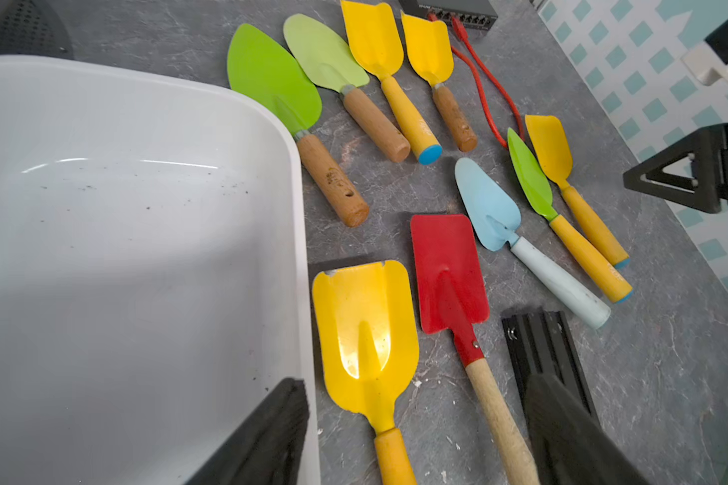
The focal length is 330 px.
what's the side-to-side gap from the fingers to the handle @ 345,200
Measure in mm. left 48
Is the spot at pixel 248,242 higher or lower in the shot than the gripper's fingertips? higher
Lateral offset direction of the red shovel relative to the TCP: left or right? right
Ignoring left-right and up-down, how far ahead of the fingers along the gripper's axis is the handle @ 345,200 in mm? 156
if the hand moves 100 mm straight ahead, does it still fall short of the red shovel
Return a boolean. true
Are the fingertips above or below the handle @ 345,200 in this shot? below
